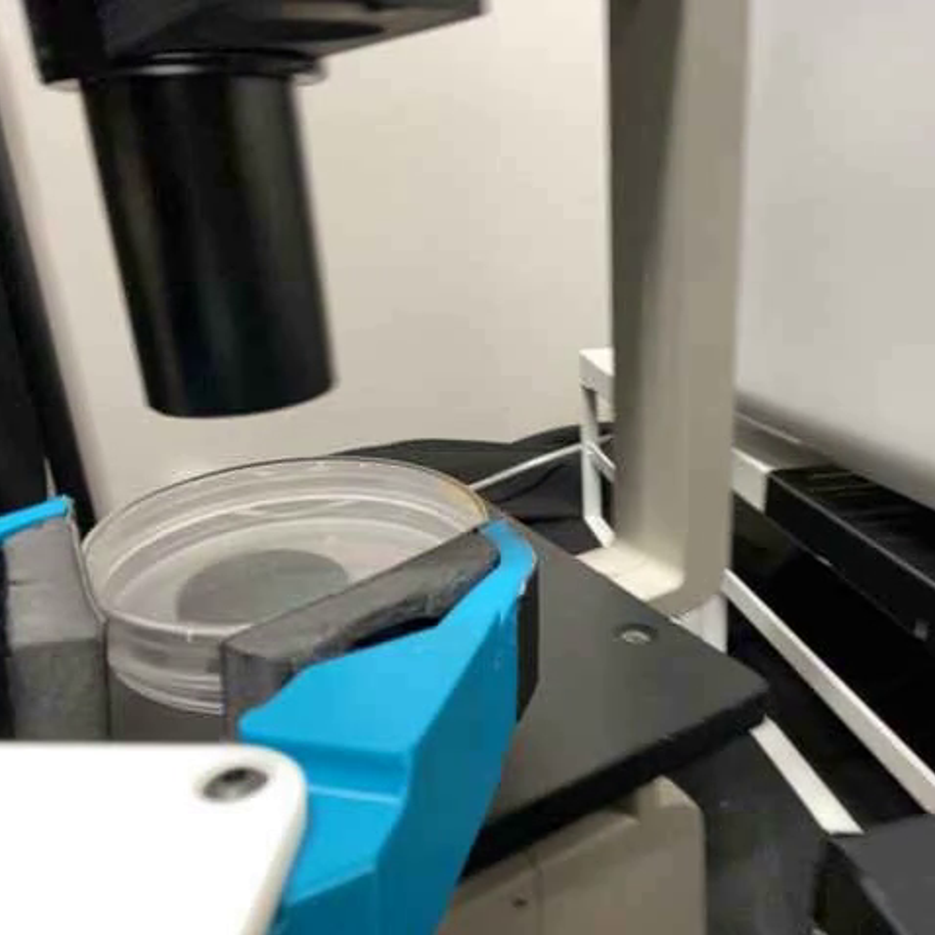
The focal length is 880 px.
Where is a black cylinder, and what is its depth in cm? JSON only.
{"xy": [200, 147], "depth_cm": 18.0}
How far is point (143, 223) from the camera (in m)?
0.18
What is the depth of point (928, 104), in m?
0.28
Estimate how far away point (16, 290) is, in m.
0.76
